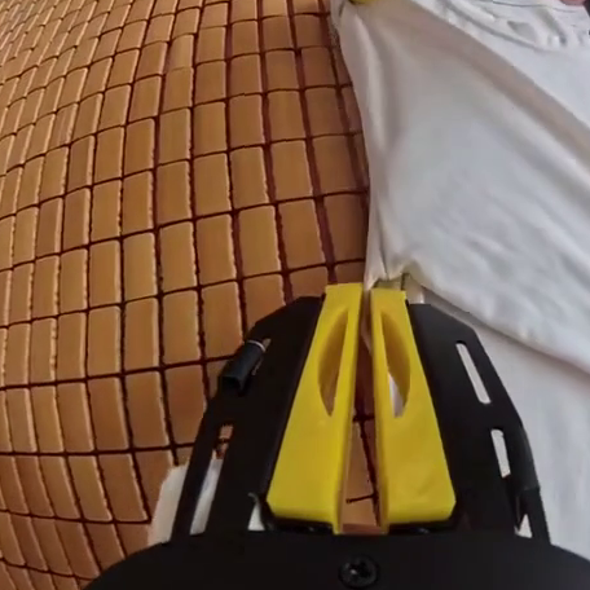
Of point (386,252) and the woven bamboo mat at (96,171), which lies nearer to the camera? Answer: Point (386,252)
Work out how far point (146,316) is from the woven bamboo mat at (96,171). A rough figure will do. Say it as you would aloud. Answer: Twelve centimetres
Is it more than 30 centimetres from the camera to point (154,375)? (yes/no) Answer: No
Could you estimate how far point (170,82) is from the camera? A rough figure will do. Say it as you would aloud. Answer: Twenty-five centimetres
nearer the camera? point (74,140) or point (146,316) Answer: Point (146,316)
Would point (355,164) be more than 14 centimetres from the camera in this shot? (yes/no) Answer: Yes
